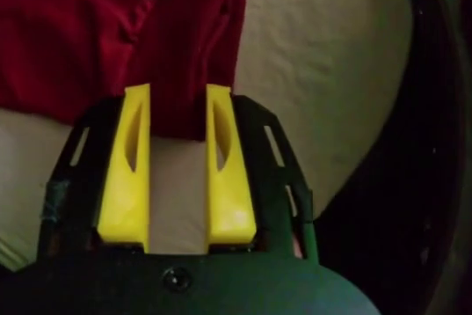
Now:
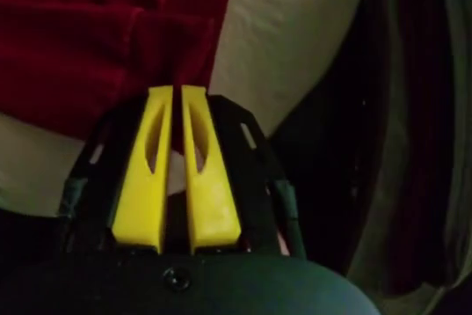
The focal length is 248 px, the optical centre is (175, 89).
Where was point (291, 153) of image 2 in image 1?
[354, 220]
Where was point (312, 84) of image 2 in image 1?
[374, 135]
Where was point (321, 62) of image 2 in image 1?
[381, 106]
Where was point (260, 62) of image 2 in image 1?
[310, 120]
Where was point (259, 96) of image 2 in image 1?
[313, 162]
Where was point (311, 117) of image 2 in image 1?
[375, 175]
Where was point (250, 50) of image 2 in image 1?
[296, 108]
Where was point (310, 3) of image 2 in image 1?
[360, 35]
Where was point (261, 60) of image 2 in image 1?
[311, 118]
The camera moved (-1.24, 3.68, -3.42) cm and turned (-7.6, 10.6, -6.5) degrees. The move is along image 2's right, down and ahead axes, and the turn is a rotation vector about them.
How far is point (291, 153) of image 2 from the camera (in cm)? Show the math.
Same point in image 1: (354, 220)
Lens distortion: too large to triangulate
Estimated depth ≈ 23.5 cm
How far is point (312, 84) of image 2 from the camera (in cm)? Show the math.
Same point in image 1: (374, 135)
Lens distortion: too large to triangulate
Estimated depth ≈ 23.4 cm
